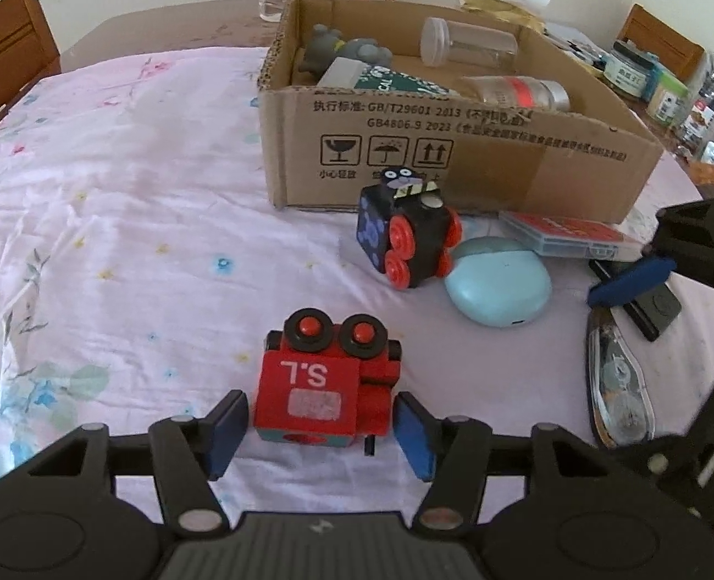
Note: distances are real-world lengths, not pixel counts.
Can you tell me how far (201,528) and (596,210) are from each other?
27.6 centimetres

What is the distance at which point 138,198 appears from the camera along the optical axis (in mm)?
219

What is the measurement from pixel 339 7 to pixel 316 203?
248 mm

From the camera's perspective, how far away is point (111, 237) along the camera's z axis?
0.199m

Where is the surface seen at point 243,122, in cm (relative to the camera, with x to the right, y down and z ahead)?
(-8.2, -12.5, 27.9)

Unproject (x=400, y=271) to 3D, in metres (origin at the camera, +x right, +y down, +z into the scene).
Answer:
(0.019, -0.008, 0.182)

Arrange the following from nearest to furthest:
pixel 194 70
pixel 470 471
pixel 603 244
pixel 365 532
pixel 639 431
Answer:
pixel 365 532 < pixel 470 471 < pixel 639 431 < pixel 603 244 < pixel 194 70

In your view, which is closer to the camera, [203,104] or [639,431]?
[639,431]

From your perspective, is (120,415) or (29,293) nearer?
(120,415)

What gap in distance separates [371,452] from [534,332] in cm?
10.5

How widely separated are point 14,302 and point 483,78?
31.8 centimetres

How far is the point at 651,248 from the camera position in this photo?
17.4 cm

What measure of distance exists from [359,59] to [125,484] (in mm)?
294

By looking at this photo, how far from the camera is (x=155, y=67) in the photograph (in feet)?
1.103

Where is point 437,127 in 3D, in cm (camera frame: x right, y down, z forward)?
(4.1, -7.9, 18.8)

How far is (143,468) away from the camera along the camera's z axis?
0.087m

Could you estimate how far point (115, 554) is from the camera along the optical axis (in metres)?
0.042

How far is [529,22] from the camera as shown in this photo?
1.492 feet

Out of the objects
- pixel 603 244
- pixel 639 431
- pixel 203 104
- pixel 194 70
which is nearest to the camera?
pixel 639 431

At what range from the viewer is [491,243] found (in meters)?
0.202

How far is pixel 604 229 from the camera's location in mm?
227

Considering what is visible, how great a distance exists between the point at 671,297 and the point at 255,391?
264 millimetres
